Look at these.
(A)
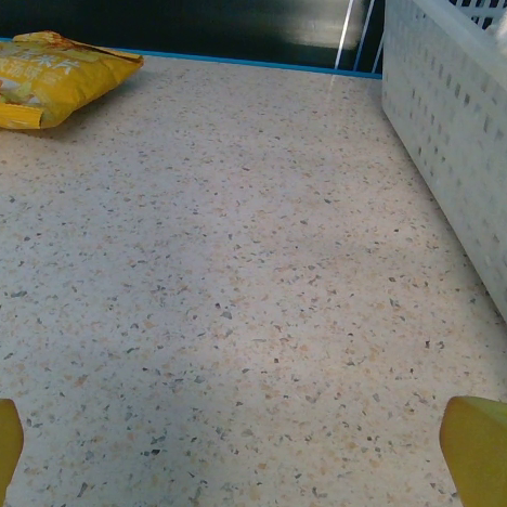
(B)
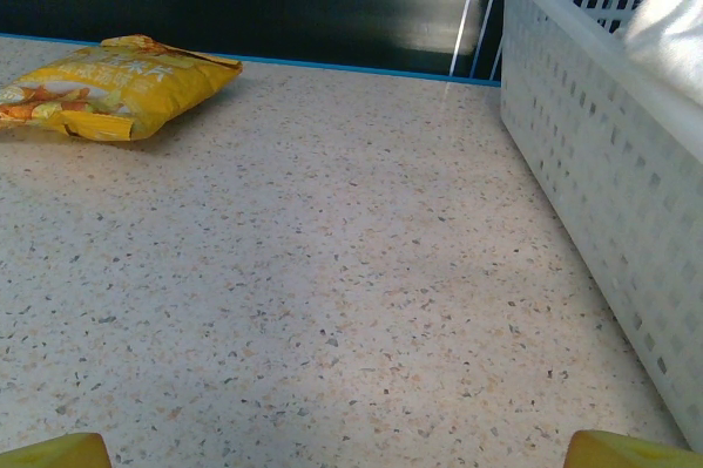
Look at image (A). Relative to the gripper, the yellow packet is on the left.
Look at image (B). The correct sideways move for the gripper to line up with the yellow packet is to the left.
